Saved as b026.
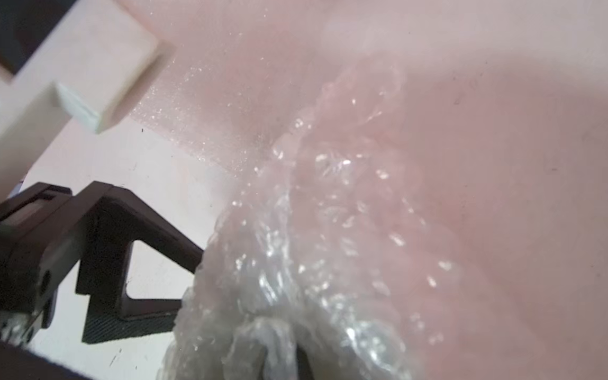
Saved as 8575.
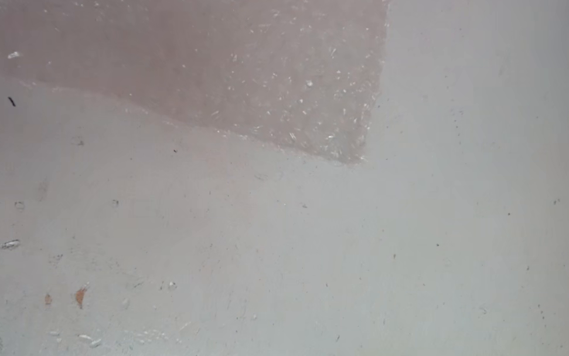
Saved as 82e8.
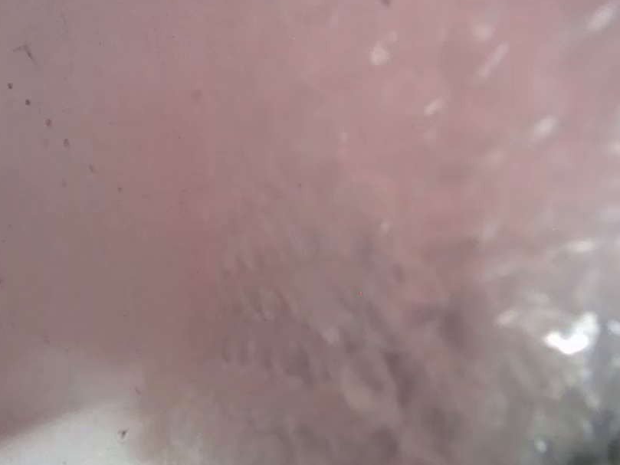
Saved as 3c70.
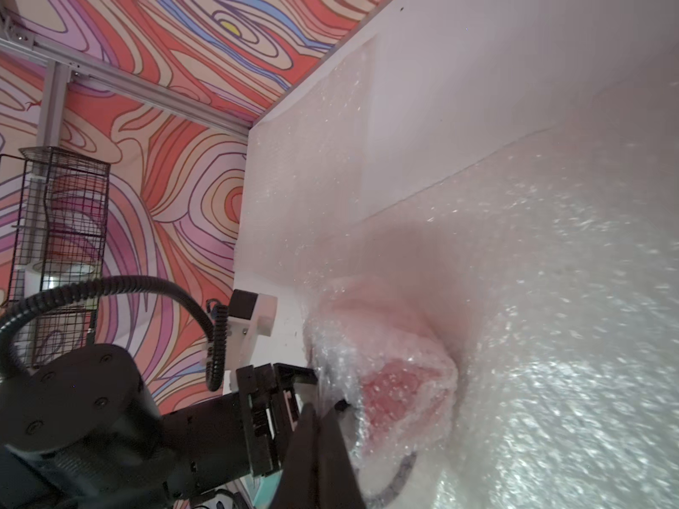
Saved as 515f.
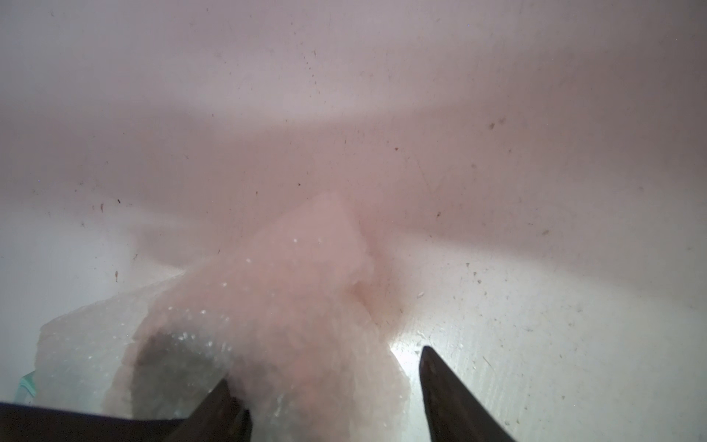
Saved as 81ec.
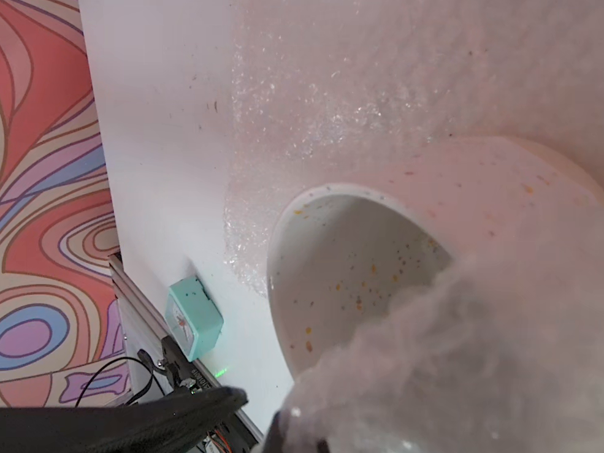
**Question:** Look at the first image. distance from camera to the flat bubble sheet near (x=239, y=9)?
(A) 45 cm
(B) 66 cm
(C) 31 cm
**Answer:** C

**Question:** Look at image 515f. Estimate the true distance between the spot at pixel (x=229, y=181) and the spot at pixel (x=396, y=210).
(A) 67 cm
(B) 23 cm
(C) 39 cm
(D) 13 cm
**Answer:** D

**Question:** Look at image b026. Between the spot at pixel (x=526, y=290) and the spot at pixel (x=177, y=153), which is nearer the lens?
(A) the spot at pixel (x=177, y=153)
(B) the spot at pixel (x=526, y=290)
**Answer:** B

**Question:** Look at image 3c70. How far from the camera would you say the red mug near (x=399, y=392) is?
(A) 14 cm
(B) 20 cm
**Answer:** B

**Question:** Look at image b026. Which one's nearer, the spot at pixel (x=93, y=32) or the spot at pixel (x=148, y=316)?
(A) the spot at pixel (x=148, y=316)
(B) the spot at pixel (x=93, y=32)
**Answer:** B

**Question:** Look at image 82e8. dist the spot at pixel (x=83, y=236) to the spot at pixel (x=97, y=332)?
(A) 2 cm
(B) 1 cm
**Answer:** A

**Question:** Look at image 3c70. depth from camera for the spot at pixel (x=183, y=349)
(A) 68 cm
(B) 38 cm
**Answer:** A

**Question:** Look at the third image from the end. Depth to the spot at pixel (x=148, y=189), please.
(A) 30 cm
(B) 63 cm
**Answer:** B

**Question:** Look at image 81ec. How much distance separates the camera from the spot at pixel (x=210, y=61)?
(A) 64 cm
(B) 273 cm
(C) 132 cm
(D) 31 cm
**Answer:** D

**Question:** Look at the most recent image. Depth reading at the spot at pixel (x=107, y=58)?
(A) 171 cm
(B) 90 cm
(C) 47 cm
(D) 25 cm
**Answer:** C

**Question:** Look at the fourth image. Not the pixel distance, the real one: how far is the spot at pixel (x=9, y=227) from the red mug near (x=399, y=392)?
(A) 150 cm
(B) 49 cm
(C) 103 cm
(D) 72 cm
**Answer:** D

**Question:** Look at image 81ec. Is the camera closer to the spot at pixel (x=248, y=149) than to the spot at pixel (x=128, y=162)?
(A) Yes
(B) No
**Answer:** A

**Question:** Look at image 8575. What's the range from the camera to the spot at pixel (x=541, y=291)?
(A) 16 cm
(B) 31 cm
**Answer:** B

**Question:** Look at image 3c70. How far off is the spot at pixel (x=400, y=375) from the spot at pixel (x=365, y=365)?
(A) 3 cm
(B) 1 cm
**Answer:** A

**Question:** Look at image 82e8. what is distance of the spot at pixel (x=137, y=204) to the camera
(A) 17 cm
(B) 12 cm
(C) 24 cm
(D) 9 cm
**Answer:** B

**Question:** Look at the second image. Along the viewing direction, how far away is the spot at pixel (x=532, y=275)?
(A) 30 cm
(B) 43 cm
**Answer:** A

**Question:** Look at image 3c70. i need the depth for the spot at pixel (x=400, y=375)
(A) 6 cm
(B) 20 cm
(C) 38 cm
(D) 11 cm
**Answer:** B

